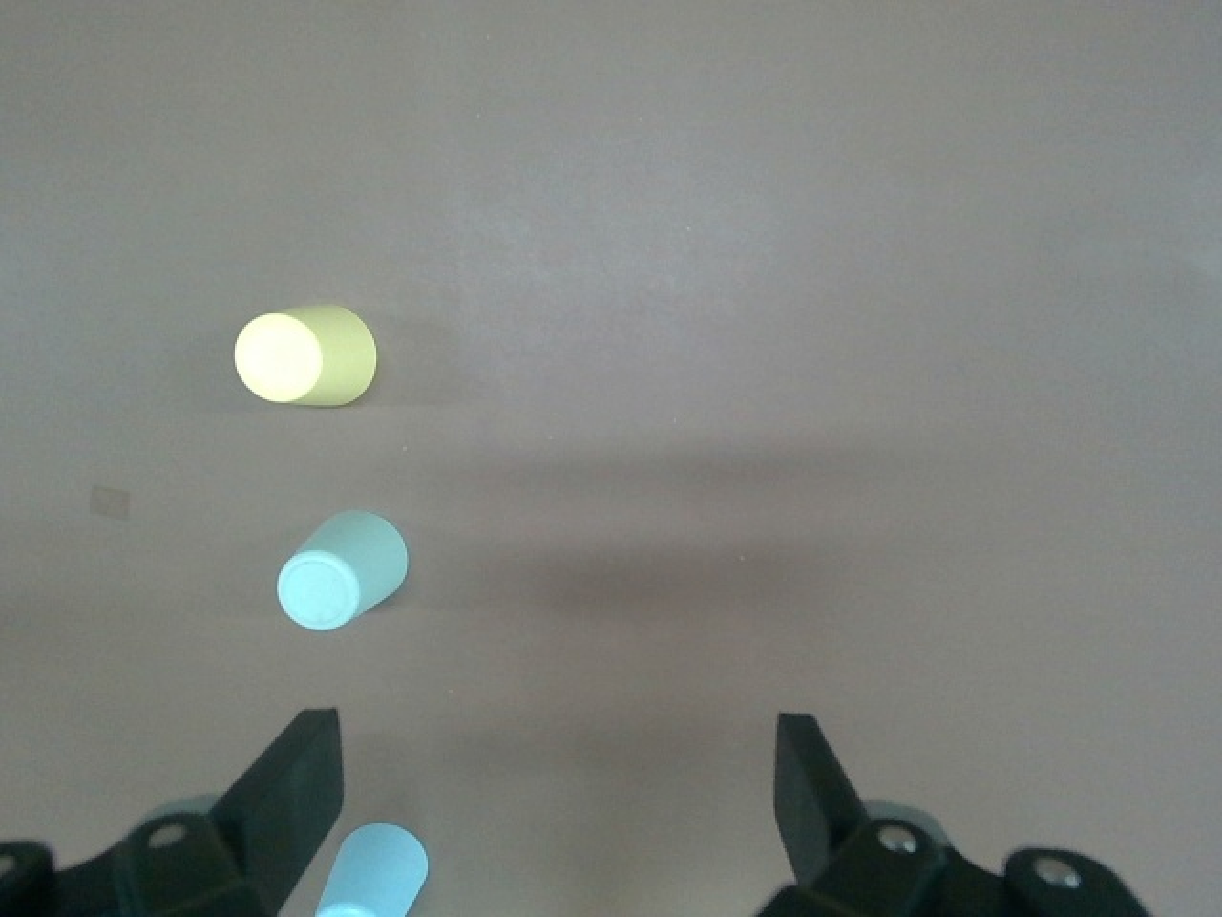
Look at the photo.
Estimate the width of the yellow cup seen at <308, 354>: is it below 3 cm? No.
Is a gripper opening of 3 cm too small to fit around the mint cup seen at <350, 564>? Yes.
On the screen, to get to the yellow cup seen at <308, 354>, which vertical direction does the mint cup seen at <350, 564> need to take? up
